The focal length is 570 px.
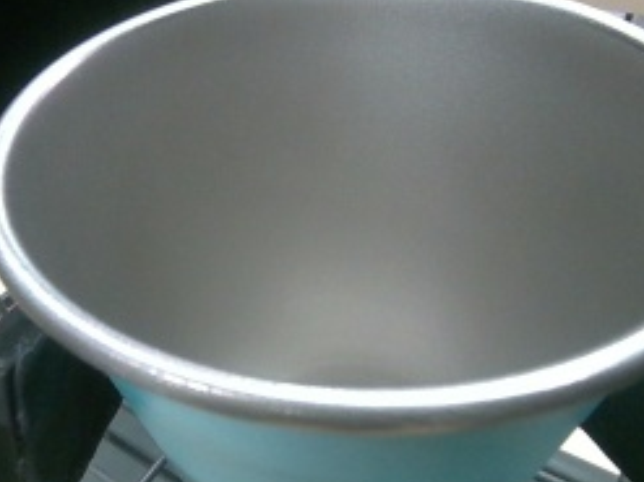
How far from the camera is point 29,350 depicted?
0.215ft

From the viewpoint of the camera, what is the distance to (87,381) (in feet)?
0.26

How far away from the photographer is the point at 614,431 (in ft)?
0.28

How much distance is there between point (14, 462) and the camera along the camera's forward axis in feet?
0.21

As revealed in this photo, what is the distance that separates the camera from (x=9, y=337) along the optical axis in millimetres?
68

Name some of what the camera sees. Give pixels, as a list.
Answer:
- teal cup (374, 199)

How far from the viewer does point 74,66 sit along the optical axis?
2.91 inches
